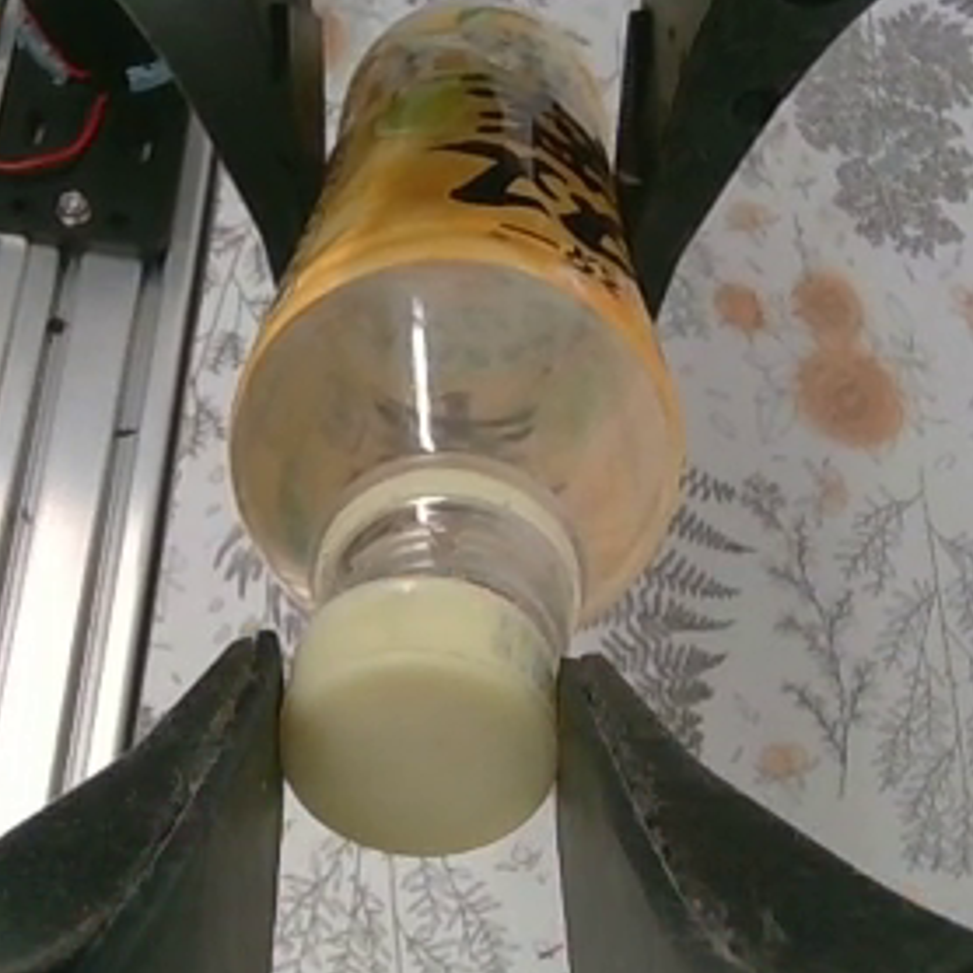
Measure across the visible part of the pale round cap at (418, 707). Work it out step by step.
Real size ≈ 2.9 cm
Opposite edges: (418, 579), (418, 852)
Size in the image = 852 - 579 = 273 px
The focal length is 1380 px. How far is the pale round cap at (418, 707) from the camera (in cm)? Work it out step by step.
Depth = focal length * real size / size in the image = 1380 * 2.9 / 273 = 14.7 cm
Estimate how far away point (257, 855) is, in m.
0.12
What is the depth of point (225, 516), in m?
0.48
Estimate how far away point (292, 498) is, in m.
0.18
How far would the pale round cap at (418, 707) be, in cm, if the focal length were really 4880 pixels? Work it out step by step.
Depth = focal length * real size / size in the image = 4880 * 2.9 / 273 = 51.8 cm
